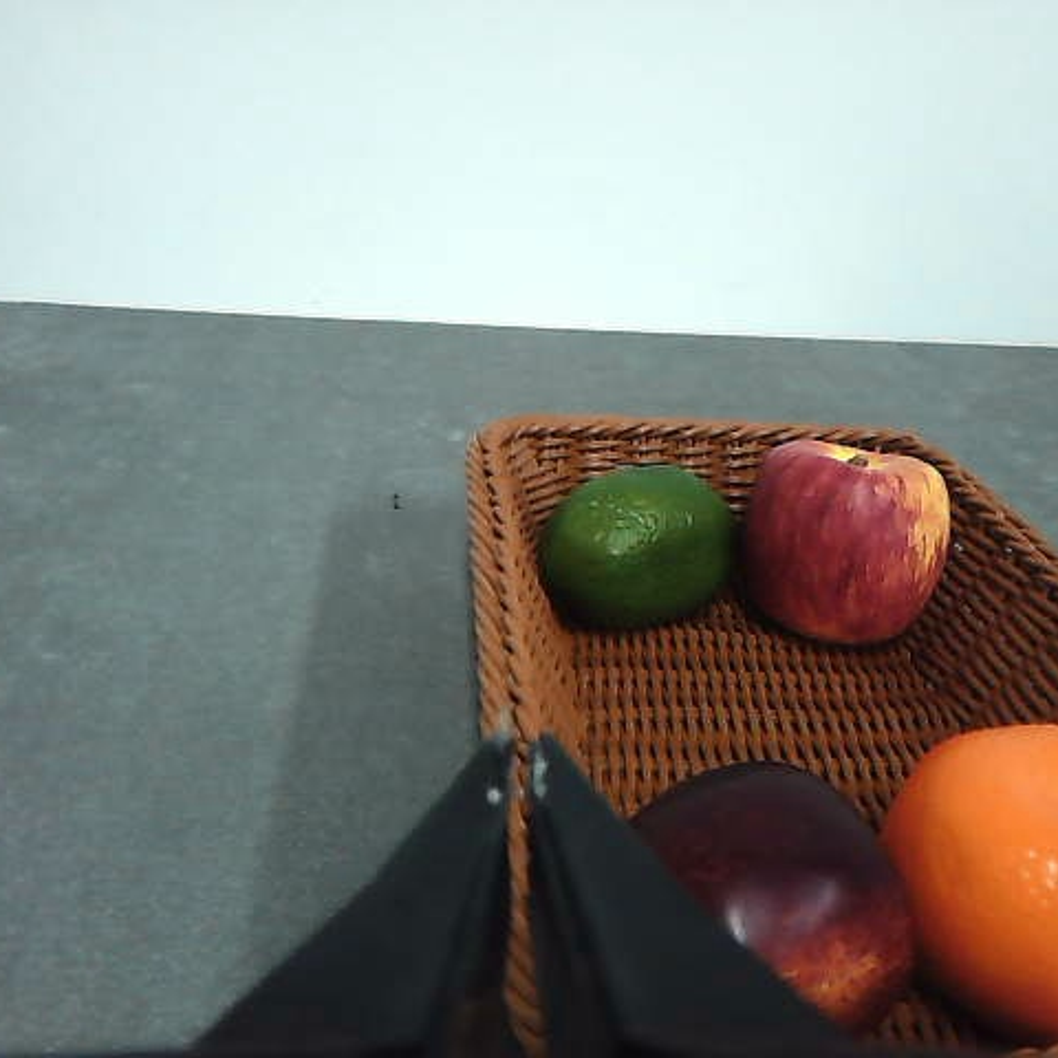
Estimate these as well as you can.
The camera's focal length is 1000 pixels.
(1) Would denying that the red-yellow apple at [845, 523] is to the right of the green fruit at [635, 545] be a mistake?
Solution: Yes
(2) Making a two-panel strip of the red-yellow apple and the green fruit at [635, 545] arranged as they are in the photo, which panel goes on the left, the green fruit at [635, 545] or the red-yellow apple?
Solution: The green fruit
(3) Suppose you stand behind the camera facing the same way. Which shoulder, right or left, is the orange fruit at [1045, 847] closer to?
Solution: Right
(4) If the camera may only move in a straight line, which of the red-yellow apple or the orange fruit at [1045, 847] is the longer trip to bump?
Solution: The red-yellow apple
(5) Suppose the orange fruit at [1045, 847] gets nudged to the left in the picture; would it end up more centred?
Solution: Yes
